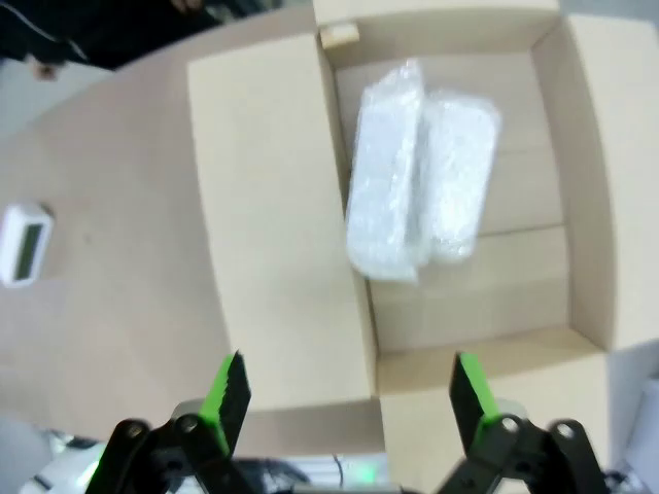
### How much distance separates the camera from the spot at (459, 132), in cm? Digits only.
33.8

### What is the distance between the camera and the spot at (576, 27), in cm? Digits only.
25.7

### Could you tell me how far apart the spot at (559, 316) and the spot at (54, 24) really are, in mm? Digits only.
824

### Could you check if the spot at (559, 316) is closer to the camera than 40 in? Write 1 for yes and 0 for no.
1

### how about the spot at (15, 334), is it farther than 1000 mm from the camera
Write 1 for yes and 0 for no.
0

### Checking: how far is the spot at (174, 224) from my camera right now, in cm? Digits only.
45.2

